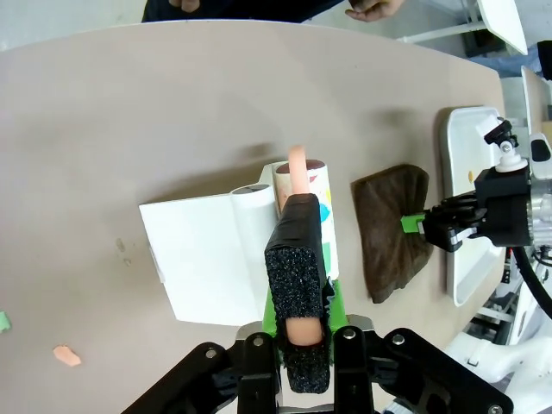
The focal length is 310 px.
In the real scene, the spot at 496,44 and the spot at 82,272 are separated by 3.711m, point to point.
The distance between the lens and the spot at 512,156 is 0.229m.
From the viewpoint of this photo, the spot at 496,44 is 2.312m away.
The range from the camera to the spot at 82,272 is 0.201m.
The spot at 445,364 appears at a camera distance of 0.084m.
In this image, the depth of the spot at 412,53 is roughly 0.393m.
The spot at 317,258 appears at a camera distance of 0.109m.
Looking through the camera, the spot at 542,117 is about 1.642m away.
